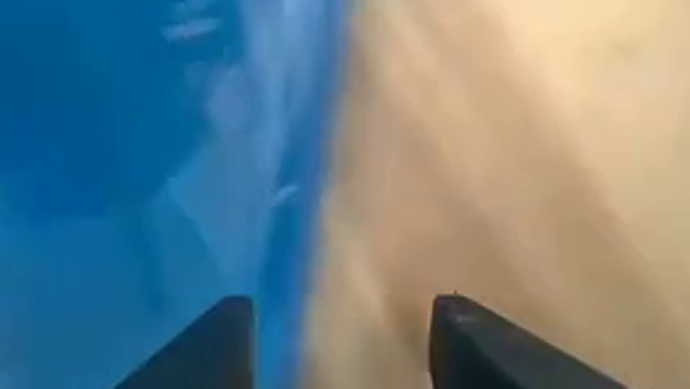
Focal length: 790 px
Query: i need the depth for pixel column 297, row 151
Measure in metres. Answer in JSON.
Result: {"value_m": 0.129}
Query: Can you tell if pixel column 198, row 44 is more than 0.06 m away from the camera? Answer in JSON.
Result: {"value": true}
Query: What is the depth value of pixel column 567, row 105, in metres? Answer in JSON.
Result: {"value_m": 0.111}
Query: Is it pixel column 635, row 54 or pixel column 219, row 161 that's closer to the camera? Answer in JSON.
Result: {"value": "pixel column 635, row 54"}
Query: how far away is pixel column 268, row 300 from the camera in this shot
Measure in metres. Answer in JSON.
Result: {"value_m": 0.132}
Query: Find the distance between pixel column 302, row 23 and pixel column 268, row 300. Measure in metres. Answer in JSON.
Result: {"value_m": 0.046}
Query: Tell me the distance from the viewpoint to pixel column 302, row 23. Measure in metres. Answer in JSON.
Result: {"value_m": 0.127}
